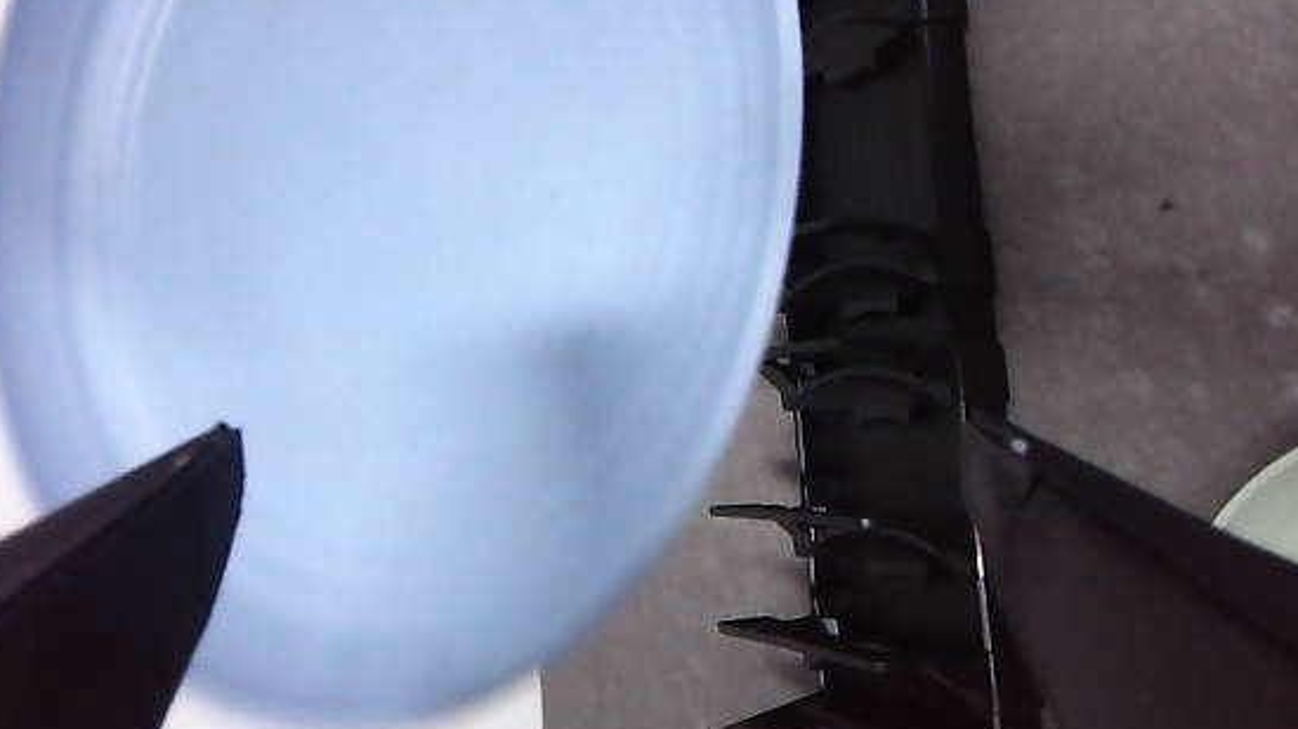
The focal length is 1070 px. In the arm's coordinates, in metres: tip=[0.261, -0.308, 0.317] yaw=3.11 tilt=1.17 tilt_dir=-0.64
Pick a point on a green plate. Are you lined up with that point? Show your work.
Green plate: at (1296, 496)
Spot straight below the gripper: right of the image
Error right in the image ≈ -0.084 m
Error up in the image ≈ -0.014 m
Image right, in the arm's axes = (cos(yaw), sin(yaw)) = (cos(3.11), sin(3.11)) = (-1.000, 0.032)
Image up, in the arm's axes = (-sin(yaw), cos(yaw)) = (-0.032, -1.000)
Move = error right * image right + error up * image up = -0.084 * (-1.000, 0.032) + (-0.014) * (-0.032, -1.000) = (0.084, 0.011) m
Target = tip + move = (0.261, -0.308) + (0.084, 0.011) = (0.345, -0.297) m
Distance to move = sqrt(0.084^2 + 0.011^2) = 0.085 m
Lined up (within 0.02 m)? 0.085 >= 0.02, so no
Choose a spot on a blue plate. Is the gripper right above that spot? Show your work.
Blue plate: at (402, 142)
Spot straight below the gripper: right of the image
Error right in the image ≈ -0.093 m
Error up in the image ≈ 0.065 m
Image right, in the arm's axes = (cos(yaw), sin(yaw)) = (cos(3.11), sin(3.11)) = (-1.000, 0.032)
Image up, in the arm's axes = (-sin(yaw), cos(yaw)) = (-0.032, -1.000)
Move = error right * image right + error up * image up = -0.093 * (-1.000, 0.032) + 0.065 * (-0.032, -1.000) = (0.091, -0.068) m
Target = tip + move = (0.261, -0.308) + (0.091, -0.068) = (0.352, -0.376) m
Distance to move = sqrt(0.091^2 + (-0.068)^2) = 0.114 m
Lined up (within 0.02 m)? 0.114 >= 0.02, so no
